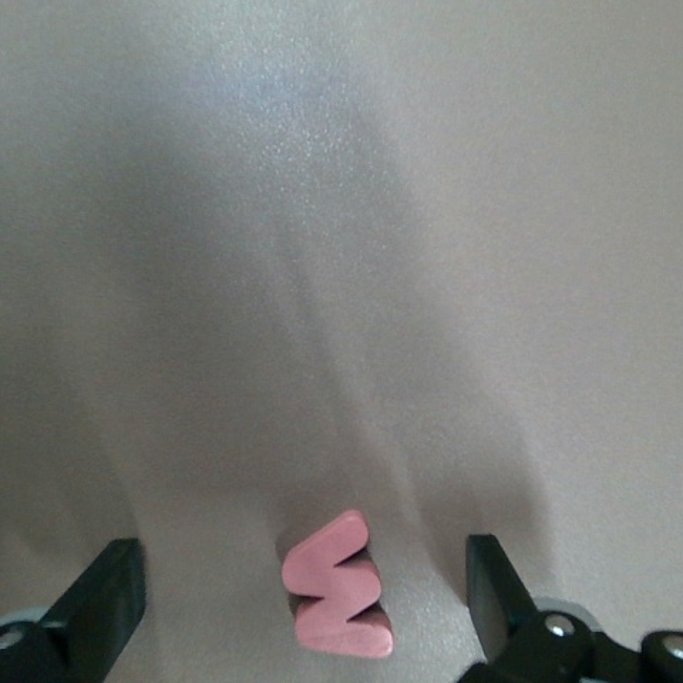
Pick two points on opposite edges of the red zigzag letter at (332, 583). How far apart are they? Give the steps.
Actual span: about 3.2 cm
Opposite edges: (319, 531), (350, 655)
Span in pixels = sqrt((350 - 319)^2 + (655 - 531)^2) = 128 px
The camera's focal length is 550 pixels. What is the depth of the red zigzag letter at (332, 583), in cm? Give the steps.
Distance = focal length * actual span / span in pixels = 550 * 3.2 / 128 = 13.8 cm
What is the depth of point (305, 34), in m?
0.154
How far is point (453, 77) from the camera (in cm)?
15.3
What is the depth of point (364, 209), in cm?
15.1
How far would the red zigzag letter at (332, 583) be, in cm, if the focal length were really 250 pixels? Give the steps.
Distance = focal length * actual span / span in pixels = 250 * 3.2 / 128 = 6.2 cm
